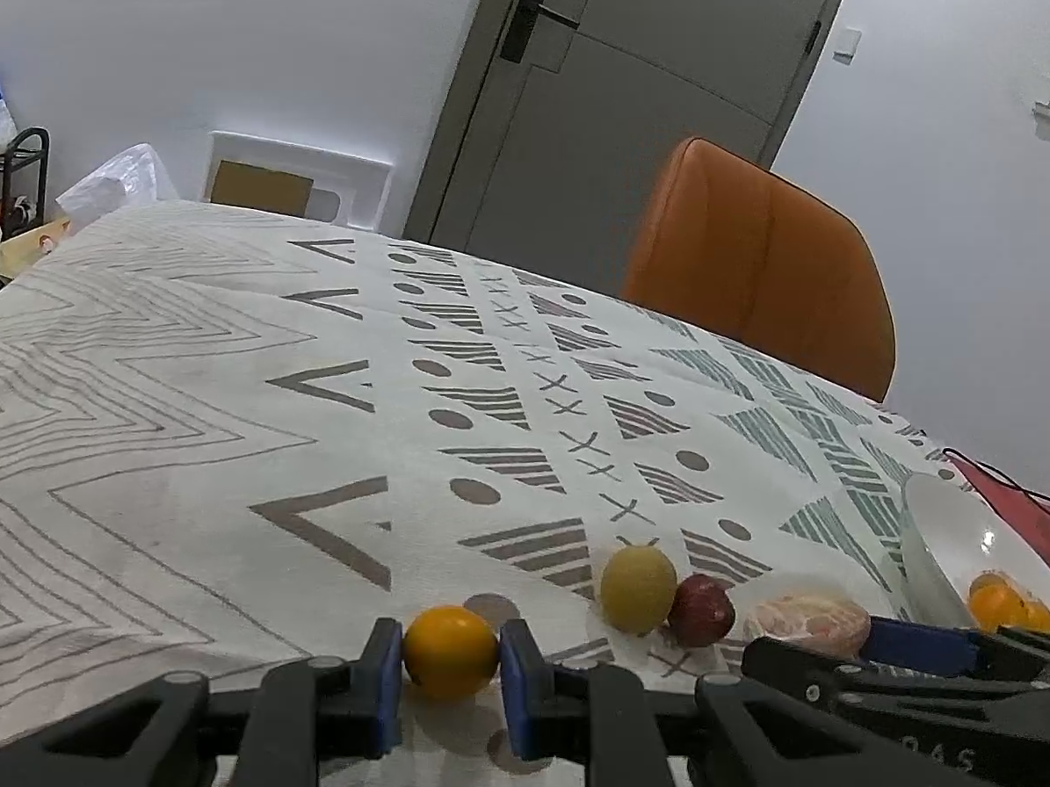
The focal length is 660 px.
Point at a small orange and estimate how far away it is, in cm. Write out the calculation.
Location: (451, 652)
Edge pixels: (450, 605), (450, 701)
Apparent size = 701 - 605 = 96 px
Real size ≈ 2.2 cm
Depth = focal length · real size / apparent size = 660 · 2.2 / 96 = 15.1 cm
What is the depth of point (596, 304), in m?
0.452
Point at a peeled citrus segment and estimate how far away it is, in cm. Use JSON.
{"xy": [805, 621], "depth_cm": 22.3}
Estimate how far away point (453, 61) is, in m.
1.326
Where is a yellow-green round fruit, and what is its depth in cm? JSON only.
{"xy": [638, 593], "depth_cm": 19.9}
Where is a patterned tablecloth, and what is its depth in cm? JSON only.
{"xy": [111, 439], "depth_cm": 19.4}
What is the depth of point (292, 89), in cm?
132.8
